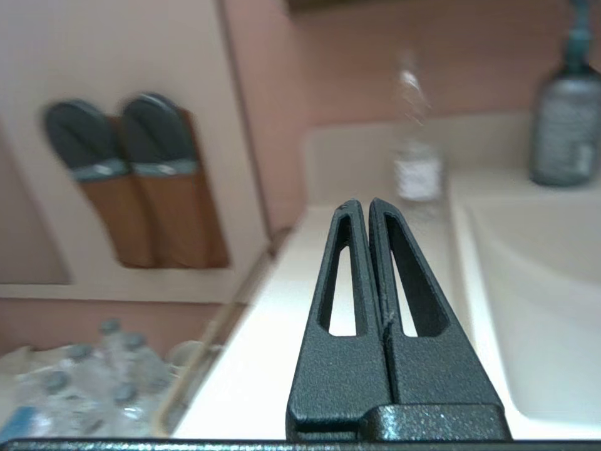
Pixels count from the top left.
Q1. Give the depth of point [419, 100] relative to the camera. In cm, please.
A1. 51.1 cm

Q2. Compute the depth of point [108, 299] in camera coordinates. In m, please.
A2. 0.923 m

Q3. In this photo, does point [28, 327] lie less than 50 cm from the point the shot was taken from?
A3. no

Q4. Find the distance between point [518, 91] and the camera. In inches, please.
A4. 21.1 in

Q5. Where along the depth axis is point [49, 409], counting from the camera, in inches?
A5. 28.1 in

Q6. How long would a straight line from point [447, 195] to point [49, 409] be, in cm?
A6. 74.1 cm

